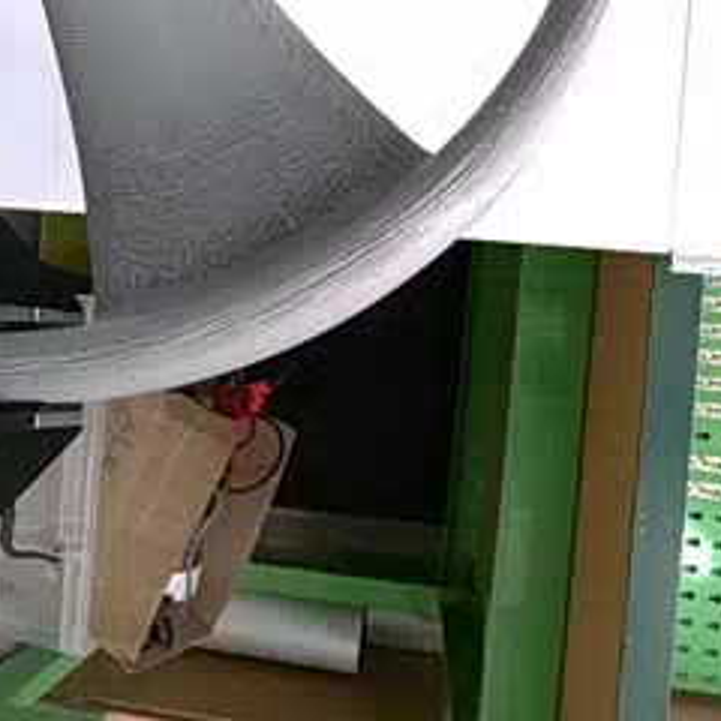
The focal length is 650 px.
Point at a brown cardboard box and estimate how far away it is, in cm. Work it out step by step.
Pixel: (172, 443)
Edge pixels: (136, 669), (205, 410)
Size in pixels = √((205 − 136)² + (669 − 410)²) = 268 px
True size ≈ 31.0 cm
Distance = focal length × true size ÷ size in pixels = 650 × 31.0 ÷ 268 = 75.2 cm
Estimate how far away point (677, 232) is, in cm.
38.4
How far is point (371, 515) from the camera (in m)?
1.322
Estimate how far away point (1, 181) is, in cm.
43.7
